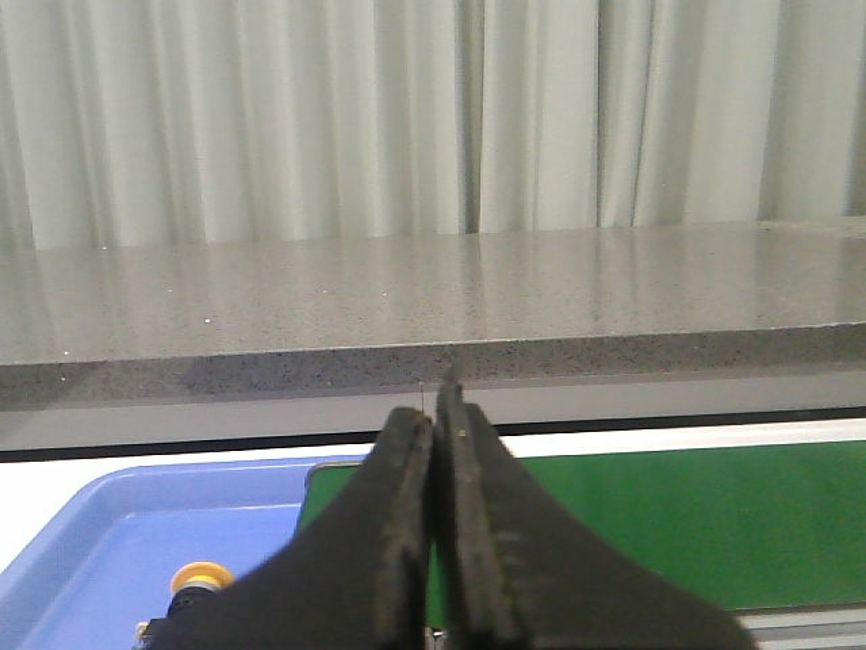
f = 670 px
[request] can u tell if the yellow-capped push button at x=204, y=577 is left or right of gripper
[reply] left
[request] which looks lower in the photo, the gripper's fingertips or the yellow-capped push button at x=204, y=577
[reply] the yellow-capped push button at x=204, y=577
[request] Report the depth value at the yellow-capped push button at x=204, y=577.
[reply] about 38.9 cm
